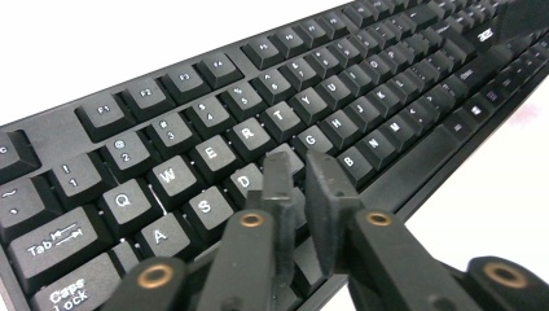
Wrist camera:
depth reading for the spot at pixel [229, 35] ... 18 centimeters.
nearer item, the spot at pixel [451, 65] vs the spot at pixel [114, 175] ... The spot at pixel [114, 175].
sensor-to-spot at pixel [324, 293] distance ... 10 centimeters.
the spot at pixel [105, 209] distance from viewpoint ... 10 centimeters.
farthest of the spot at pixel [501, 42] and the spot at pixel [40, 237] ... The spot at pixel [501, 42].
true distance the spot at pixel [451, 65] to the spot at pixel [105, 209] ... 21 centimeters.
point-to-point distance the spot at pixel [501, 42]–the spot at pixel [229, 35] ... 15 centimeters.
